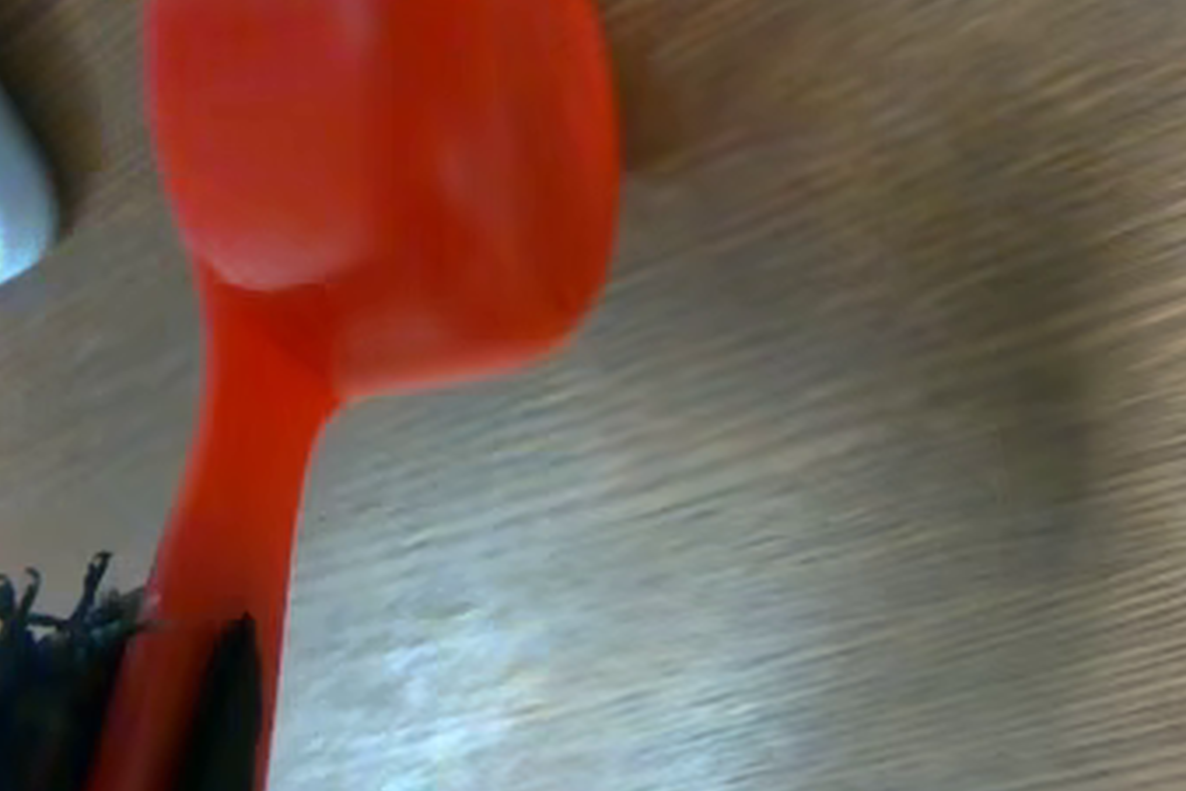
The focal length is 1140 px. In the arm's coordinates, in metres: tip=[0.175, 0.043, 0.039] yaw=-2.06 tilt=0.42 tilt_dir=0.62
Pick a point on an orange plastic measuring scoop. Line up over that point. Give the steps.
Orange plastic measuring scoop: pixel (372, 36)
Spot straight below the gripper: (918, 430)
Offset right in the picture ≈ -0.040 m
Offset up in the picture ≈ 0.050 m
Picture right, in the arm's axes = (cos(yaw), sin(yaw)) = (cos(-2.06), sin(-2.06)) = (-0.470, -0.883)
Picture up, in the arm's axes = (-sin(yaw), cos(yaw)) = (0.883, -0.470)
Move = offset right × picture right + offset up × picture up = -0.040 × (-0.470, -0.883) + 0.050 × (0.883, -0.470) = (0.063, 0.012) m
New position = tip + move = (0.175, 0.043) + (0.063, 0.012) = (0.238, 0.055) m
Length of the move = √(0.063² + 0.012²) = 0.064 m
Lined up before moving (within 0.02 m)? 0.064 ≥ 0.02, so no
